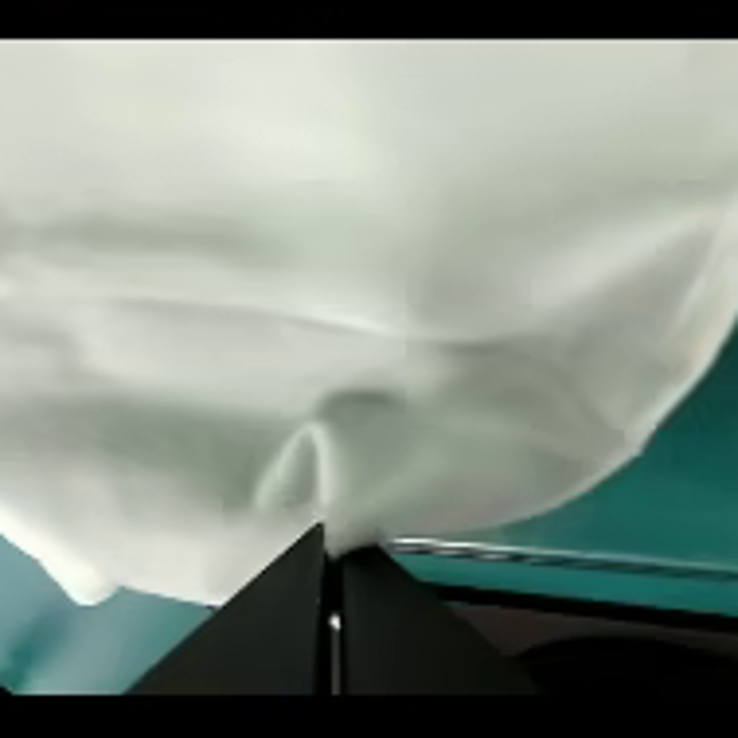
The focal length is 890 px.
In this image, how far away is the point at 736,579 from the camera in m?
0.195

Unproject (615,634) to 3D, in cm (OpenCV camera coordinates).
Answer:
(6.0, 6.6, 22.4)

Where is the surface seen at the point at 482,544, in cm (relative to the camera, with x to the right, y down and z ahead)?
(2.6, 4.1, 21.0)

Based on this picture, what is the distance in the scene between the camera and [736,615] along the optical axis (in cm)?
20.6

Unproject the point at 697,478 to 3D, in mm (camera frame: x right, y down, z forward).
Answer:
(61, 21, 174)

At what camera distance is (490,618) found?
0.767 feet

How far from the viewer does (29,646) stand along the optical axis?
347 mm

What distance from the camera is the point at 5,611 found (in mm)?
323

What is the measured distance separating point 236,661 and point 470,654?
1.18 inches

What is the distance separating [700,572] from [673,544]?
1.1 centimetres

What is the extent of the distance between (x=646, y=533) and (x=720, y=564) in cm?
1.7

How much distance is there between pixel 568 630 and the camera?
229 mm

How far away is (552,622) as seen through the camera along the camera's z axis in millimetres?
228

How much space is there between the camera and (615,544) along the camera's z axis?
0.197 metres

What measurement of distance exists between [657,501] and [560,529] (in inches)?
0.91

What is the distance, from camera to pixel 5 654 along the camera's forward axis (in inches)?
14.22
